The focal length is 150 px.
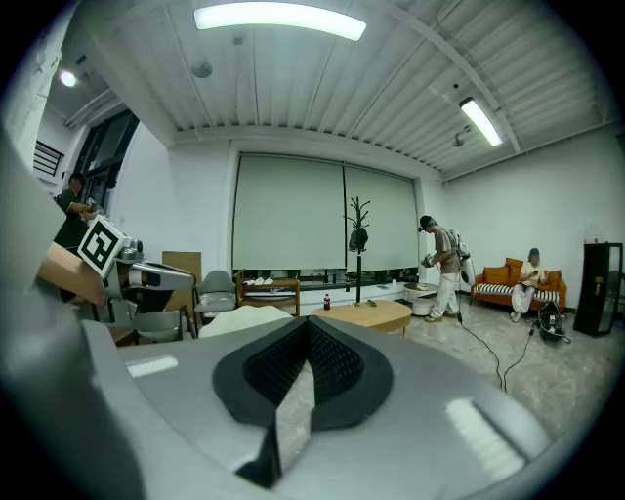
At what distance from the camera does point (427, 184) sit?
2.575 m

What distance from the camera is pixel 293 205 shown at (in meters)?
2.191

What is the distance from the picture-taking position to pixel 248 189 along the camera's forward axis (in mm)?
2060

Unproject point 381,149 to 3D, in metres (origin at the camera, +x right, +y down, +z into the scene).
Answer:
(1.320, -1.714, 2.269)

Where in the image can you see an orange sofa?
(497,276)

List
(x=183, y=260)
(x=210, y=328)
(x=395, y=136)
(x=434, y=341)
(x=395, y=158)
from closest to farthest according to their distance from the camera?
(x=210, y=328), (x=434, y=341), (x=183, y=260), (x=395, y=136), (x=395, y=158)

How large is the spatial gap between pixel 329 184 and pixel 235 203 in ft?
4.931

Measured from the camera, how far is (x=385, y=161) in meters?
2.274

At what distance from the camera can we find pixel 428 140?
1.792 meters

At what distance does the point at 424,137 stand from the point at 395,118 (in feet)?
2.399

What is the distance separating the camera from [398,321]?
1103 mm

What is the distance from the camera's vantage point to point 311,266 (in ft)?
7.237

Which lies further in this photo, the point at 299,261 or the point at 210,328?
the point at 299,261

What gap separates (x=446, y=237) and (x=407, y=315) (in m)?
1.154

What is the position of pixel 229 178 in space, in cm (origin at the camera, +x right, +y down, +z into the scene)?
(-110.2, -91.1, 180.7)

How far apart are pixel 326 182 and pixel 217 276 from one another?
7.015 ft

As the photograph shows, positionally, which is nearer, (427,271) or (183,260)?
(183,260)

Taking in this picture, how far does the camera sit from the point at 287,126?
187.1 centimetres
